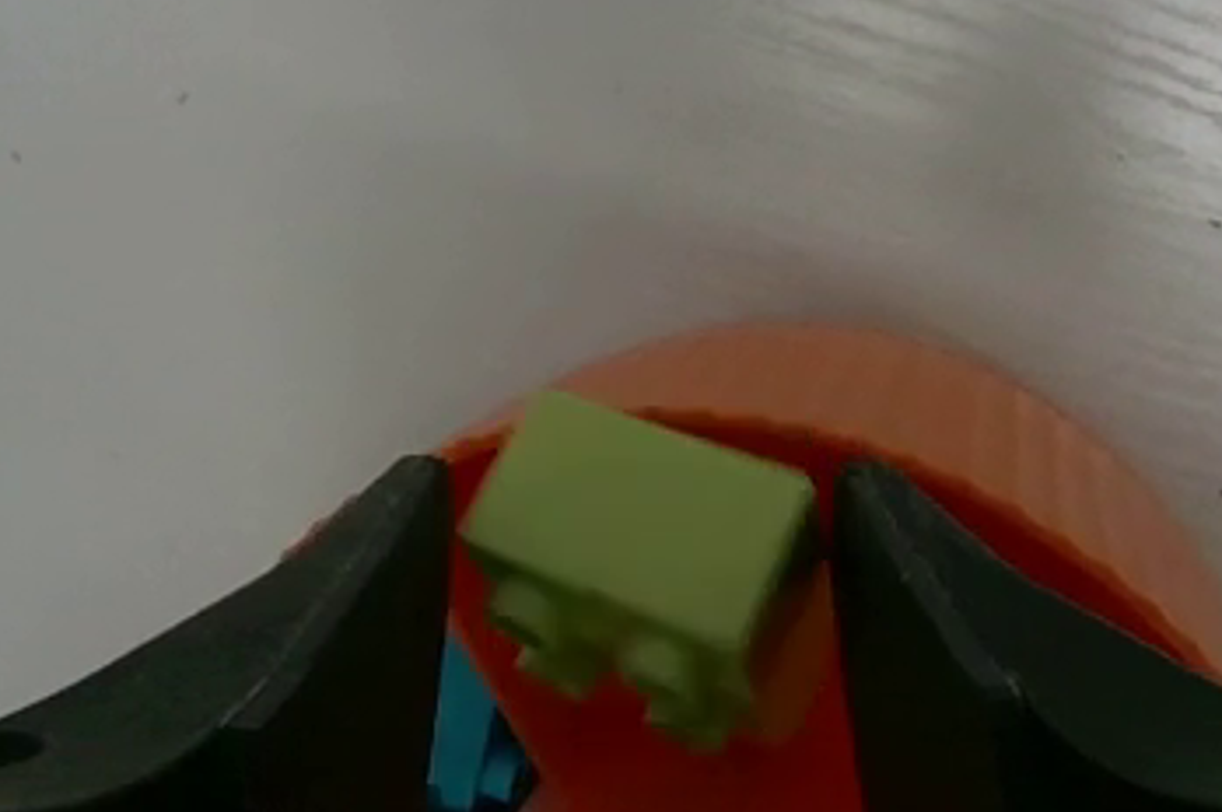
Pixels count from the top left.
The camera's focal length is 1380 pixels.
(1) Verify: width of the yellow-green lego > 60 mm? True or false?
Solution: False.
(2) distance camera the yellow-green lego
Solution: 137 mm.
